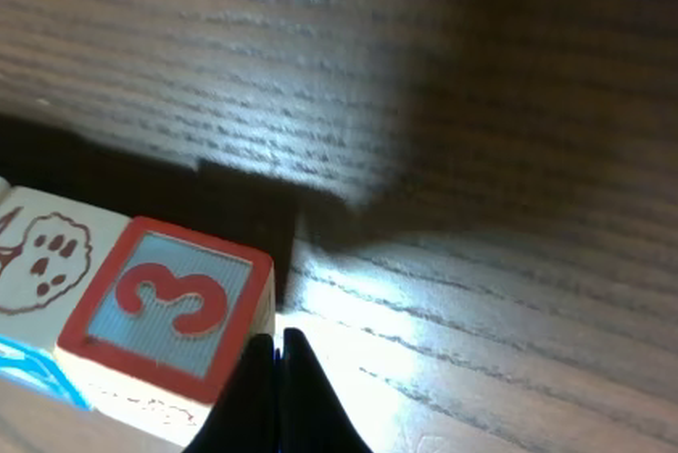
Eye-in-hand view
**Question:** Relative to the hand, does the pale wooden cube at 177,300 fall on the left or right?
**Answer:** left

